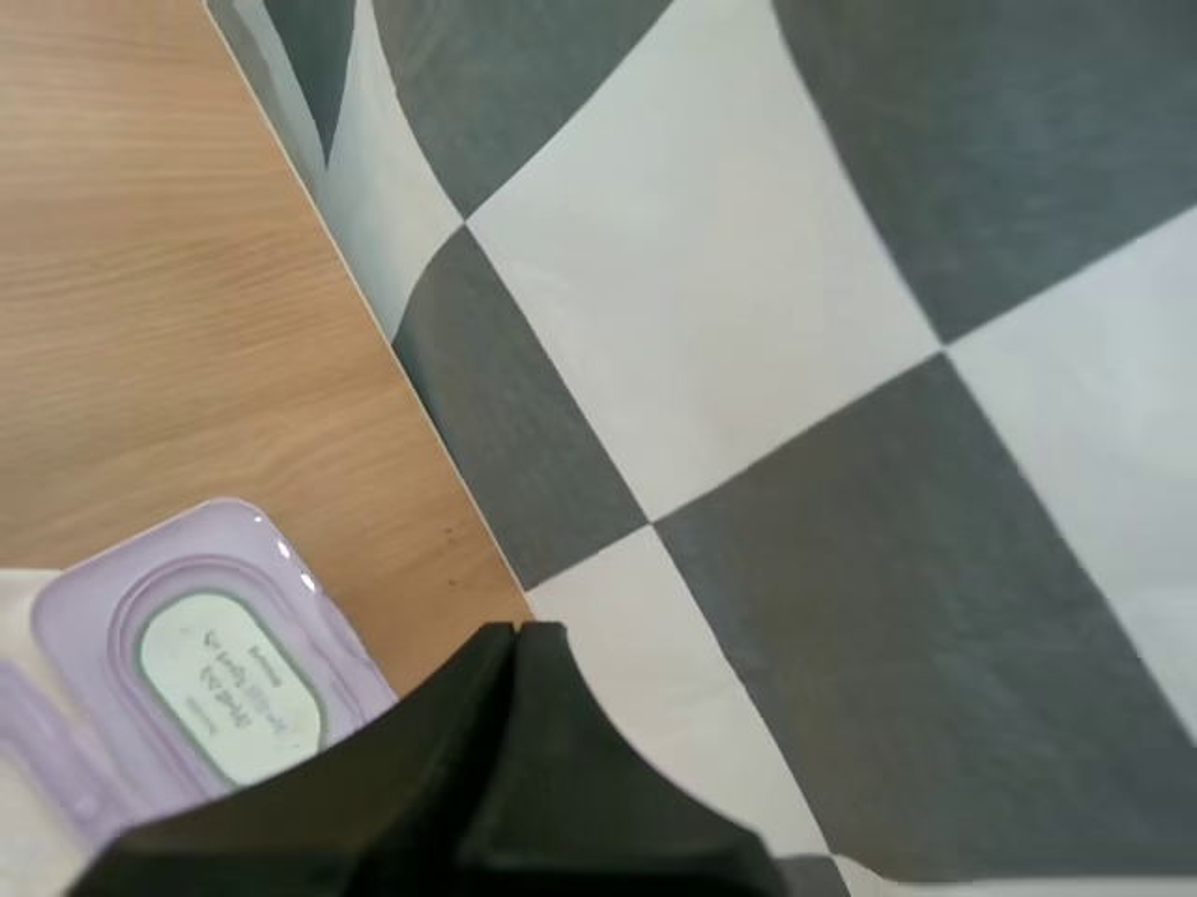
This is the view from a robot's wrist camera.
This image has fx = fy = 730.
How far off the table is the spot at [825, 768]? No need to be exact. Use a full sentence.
The spot at [825, 768] is 104 mm above the table.

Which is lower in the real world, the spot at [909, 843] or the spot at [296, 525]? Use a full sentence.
The one that's lower is the spot at [296, 525].

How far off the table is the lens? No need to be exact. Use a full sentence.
The camera is 302 mm above the table.

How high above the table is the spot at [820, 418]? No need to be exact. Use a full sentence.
Relative to the table, the height of the spot at [820, 418] is 178 mm.

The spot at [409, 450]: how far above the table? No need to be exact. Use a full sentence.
The spot at [409, 450] is 0 mm above the table.

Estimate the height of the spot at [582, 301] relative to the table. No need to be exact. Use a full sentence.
Measured up from the table, the spot at [582, 301] is at 109 mm.

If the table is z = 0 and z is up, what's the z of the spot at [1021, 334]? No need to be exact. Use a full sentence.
Relative to the table, the height of the spot at [1021, 334] is 242 mm.

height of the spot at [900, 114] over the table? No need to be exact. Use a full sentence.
The spot at [900, 114] is 244 mm above the table.

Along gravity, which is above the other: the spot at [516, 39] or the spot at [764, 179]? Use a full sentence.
Of the spot at [516, 39] and the spot at [764, 179], the spot at [764, 179] is higher.

